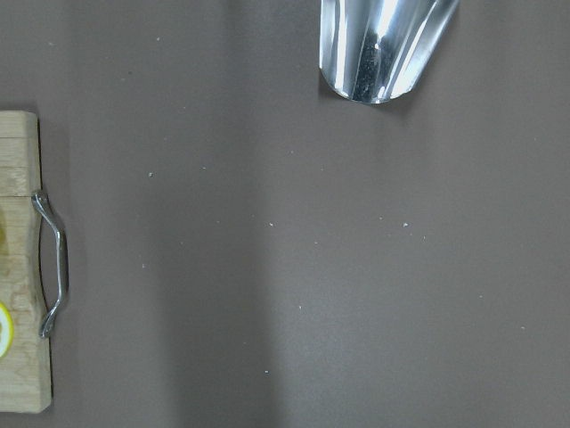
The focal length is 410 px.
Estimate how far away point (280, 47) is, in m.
0.312
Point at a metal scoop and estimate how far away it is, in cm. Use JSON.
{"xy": [387, 45], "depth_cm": 28.8}
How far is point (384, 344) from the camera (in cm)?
32.7
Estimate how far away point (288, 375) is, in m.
0.333
